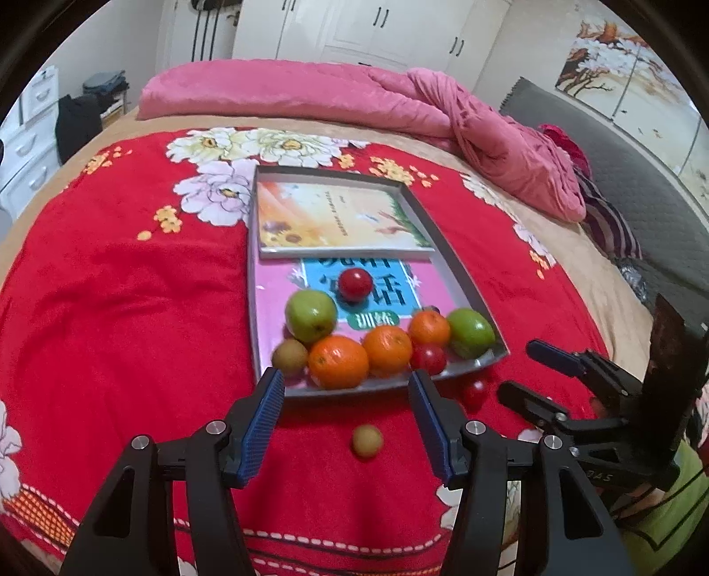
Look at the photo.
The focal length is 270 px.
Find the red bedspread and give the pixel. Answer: <123, 310>
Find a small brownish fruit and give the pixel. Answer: <367, 440>
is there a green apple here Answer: Yep
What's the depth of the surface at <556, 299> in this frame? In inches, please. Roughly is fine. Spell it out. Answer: Fourteen inches
